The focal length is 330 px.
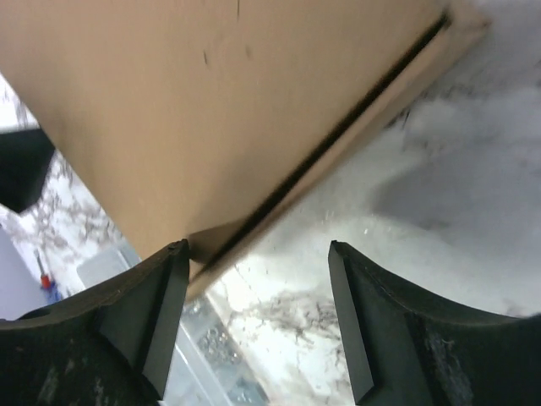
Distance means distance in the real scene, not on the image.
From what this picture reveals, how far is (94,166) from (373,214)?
0.15 meters

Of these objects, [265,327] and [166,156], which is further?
[265,327]

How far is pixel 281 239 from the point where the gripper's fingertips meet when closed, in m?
0.06

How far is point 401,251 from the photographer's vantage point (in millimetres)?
159

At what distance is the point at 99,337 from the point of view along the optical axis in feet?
0.24

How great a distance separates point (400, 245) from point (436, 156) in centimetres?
4.7

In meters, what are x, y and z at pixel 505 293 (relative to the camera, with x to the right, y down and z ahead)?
(0.098, 0.037, 0.138)

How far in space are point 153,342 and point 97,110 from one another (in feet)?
0.37

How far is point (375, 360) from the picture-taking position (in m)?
0.09

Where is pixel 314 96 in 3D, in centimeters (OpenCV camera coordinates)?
(1.2, -3.2, 9.8)

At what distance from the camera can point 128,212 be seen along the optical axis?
0.17 m

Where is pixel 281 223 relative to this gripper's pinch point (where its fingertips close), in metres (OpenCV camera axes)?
(0.011, -0.008, 0.051)

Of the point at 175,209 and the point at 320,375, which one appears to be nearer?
the point at 175,209

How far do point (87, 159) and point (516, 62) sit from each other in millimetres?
194

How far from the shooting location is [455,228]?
0.14 metres

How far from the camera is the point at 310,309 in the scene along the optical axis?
21.6cm

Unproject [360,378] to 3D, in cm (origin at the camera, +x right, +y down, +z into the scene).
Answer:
(2.7, 5.3, 10.2)

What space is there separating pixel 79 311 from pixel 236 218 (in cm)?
6.5

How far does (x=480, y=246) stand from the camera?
0.14 m

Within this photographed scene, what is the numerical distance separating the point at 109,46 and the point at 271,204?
3.83 inches

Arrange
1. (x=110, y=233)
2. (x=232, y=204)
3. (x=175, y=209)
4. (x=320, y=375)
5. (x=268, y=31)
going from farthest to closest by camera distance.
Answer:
(x=110, y=233) > (x=320, y=375) > (x=175, y=209) > (x=232, y=204) > (x=268, y=31)

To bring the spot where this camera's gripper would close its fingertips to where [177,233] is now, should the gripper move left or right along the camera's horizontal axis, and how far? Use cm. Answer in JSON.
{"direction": "left", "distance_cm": 3.8}

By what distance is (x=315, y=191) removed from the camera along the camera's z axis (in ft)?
0.58

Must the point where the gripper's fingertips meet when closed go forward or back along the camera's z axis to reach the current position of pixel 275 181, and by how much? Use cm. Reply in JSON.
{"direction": "back", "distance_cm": 3.6}

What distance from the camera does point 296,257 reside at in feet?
0.67

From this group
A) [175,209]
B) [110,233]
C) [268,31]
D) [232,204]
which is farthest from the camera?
[110,233]

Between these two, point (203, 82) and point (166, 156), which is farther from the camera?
point (166, 156)
